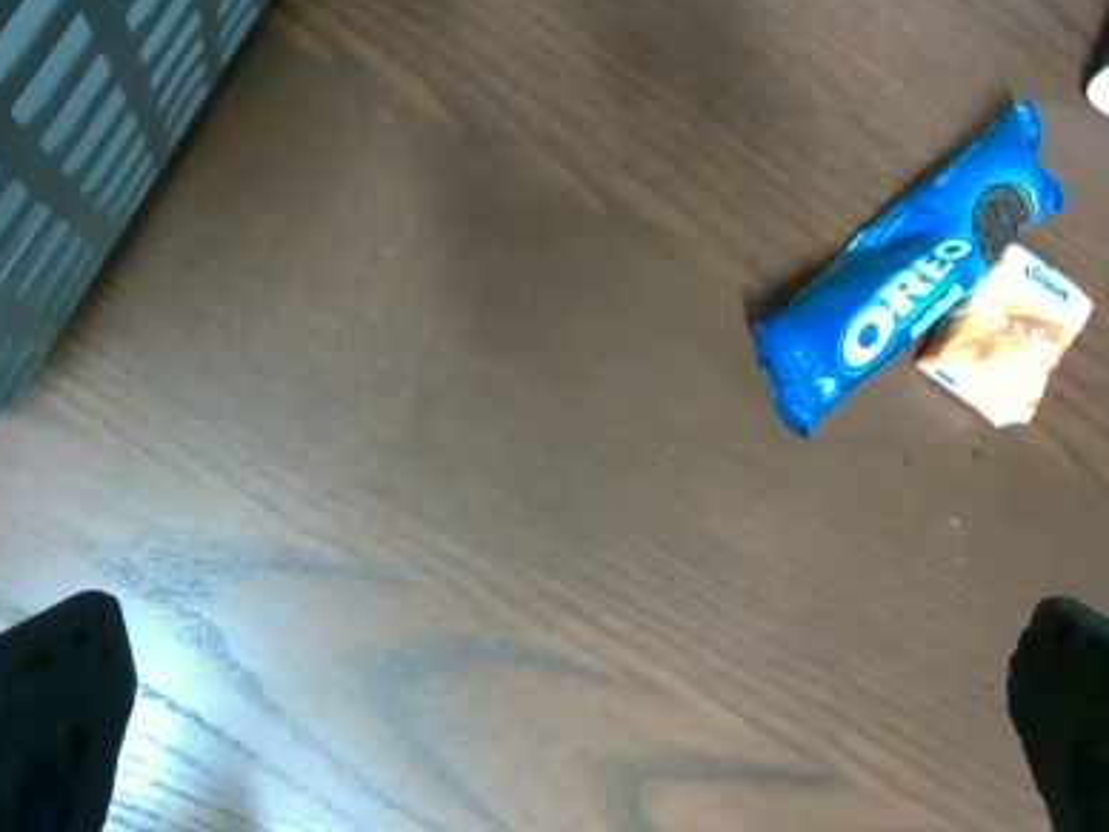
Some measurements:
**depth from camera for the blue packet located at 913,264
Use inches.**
16 inches

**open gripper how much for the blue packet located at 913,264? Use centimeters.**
5 centimeters

